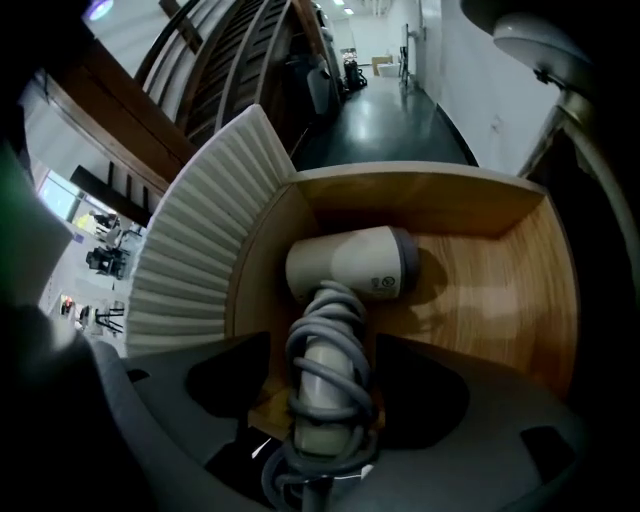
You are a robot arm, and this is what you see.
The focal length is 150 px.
What's the camera's distance to the point at x=384, y=129? about 1063 mm
I'd like to know which is nearer the camera: the point at x=404, y=137 or the point at x=350, y=122. the point at x=404, y=137
Next, the distance between the point at x=384, y=129 and the point at x=404, y=137. about 221 mm
Which of the point at x=395, y=154 and the point at x=334, y=151 is at the front, depth-wise? the point at x=395, y=154
Say how far the point at x=334, y=151 is from the point at x=350, y=122. about 564 mm
Camera distance of the point at x=424, y=134? about 928 mm
Judge whether the point at x=335, y=146 lies more than 590 mm away from the camera. Write 1 for yes and 0 for no. 1
Estimate the distance that separates the point at x=424, y=134 and the point at x=335, y=146. about 801 mm
